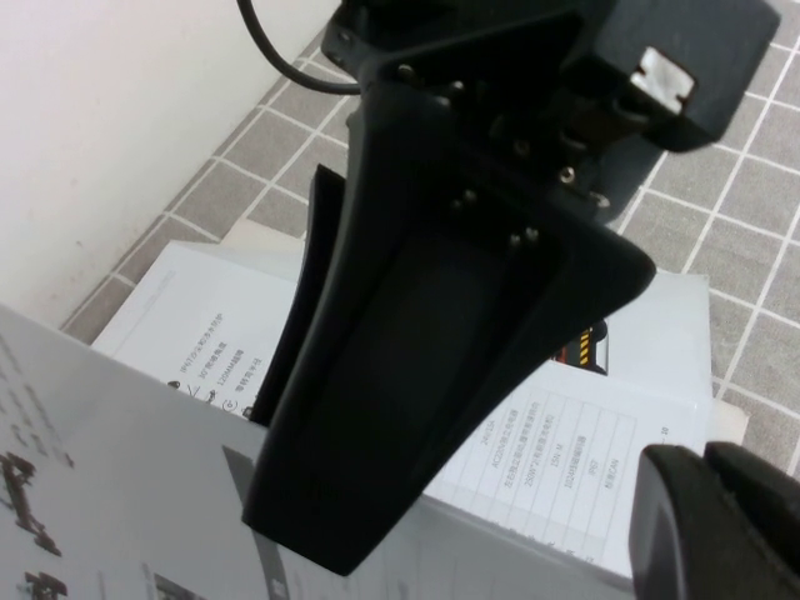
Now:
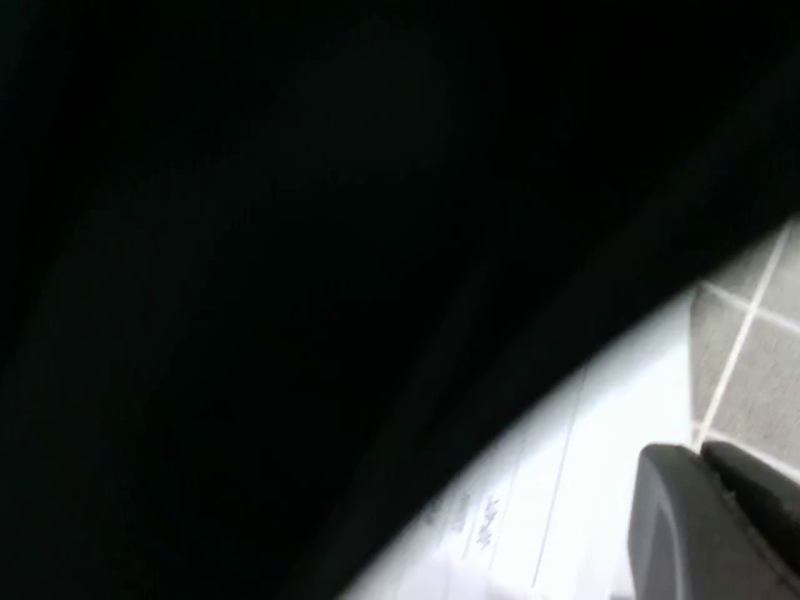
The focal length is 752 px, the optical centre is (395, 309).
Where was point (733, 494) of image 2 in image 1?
on the gripper
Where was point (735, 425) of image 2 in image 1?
hidden
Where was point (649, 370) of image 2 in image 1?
hidden
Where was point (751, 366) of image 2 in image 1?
hidden
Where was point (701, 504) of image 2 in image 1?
on the gripper
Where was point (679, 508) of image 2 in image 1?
on the gripper
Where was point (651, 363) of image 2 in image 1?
hidden
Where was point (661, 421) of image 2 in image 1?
hidden
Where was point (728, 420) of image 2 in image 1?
hidden
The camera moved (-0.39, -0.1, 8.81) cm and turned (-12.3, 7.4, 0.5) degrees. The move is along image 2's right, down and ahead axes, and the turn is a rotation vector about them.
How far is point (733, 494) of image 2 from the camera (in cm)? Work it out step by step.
Match in image 1: it moves with the camera, so can't triangulate
Depth: about 9.5 cm
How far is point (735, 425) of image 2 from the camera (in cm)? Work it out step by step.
Match in image 1: hidden, so can't triangulate
Depth: about 30.2 cm
